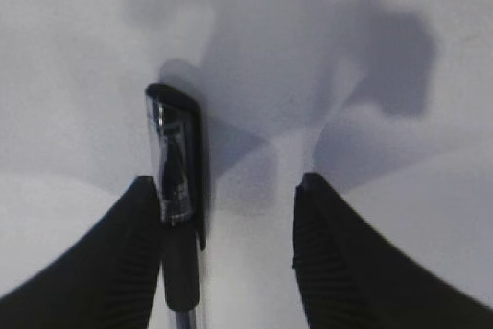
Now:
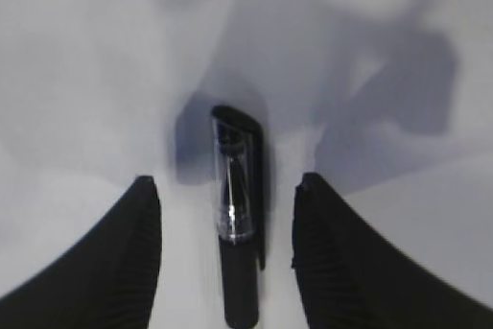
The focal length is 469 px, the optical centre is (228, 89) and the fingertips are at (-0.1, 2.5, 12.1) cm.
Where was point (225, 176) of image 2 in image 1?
[163, 158]
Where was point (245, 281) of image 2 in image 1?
[184, 262]
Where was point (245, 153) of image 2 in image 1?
[181, 133]
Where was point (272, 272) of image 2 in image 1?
[213, 252]
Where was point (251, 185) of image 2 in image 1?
[189, 164]
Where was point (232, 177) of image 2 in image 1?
[169, 158]
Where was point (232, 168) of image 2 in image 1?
[169, 148]
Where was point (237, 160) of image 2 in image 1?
[174, 140]
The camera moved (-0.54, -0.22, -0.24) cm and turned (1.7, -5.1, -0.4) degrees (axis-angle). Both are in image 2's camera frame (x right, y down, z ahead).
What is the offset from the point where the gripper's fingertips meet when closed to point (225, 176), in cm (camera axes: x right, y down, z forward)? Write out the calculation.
In image 1: (163, 158)
Lens distortion: small
Corrected for the turn = (163, 158) rotated by (-1.7, 5.1, 0.4) degrees = (204, 171)
Disparity in x = 204 − 225 = -21 px
Pixels from centre = 204 − 228 = -24 px
Depth = (focal length × move right − pixels from centre × move ahead) ÷ disparity = (469 × (-0.54) − (-24) × (-0.24)) ÷ (-21) = (-253.26 − 5.76) ÷ (-21) = -259.02 ÷ (-21) = 12.3 cm
Right of the camera = (x − centre x) × depth ÷ focal length = (225 − 228) × 12.3 ÷ 469 = -0.1 cm
Down from the camera = (y − centre y) × depth ÷ focal length = (176 − 89) × 12.3 ÷ 469 = 2.3 cm
Offset = (right, down, depth) − fingertips = (-0.1, 2.3, 12.3) − (-0.1, 2.5, 12.1) = (0.0, -0.2, 0.2) cm
Between the fingers? yes
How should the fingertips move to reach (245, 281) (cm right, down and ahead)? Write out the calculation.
In image 1: (184, 262)
Lens distortion: small, but the parallax is too slight for a reliable depth
Estimated depth ≈ 13.3 cm
Right of the camera = (x − centre x) × depth ÷ focal length = (245 − 228) × 13.3 ÷ 469 = 0.5 cm
Down from the camera = (y − centre y) × depth ÷ focal length = (281 − 89) × 13.3 ÷ 469 = 5.4 cm
Offset = (right, down, depth) − fingertips = (0.5, 5.4, 13.3) − (-0.1, 2.5, 12.1) = (0.6, 2.9, 1.2) cm
Between the fingers? no
